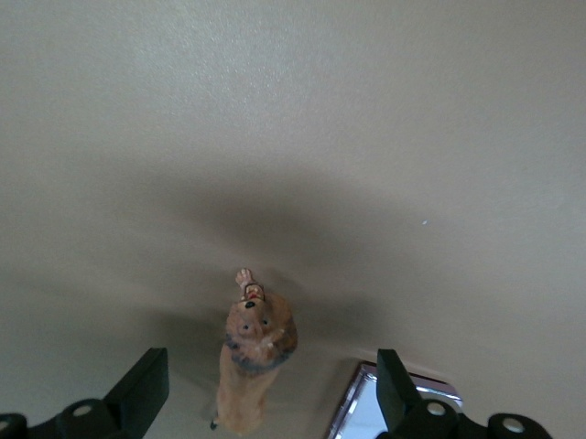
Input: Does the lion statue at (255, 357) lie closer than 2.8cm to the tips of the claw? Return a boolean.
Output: True
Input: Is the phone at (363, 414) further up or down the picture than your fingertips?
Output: Down
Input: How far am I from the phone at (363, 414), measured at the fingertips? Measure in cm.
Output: 11.4
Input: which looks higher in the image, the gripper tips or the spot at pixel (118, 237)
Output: The spot at pixel (118, 237)
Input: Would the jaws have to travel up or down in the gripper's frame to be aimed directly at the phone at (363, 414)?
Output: down
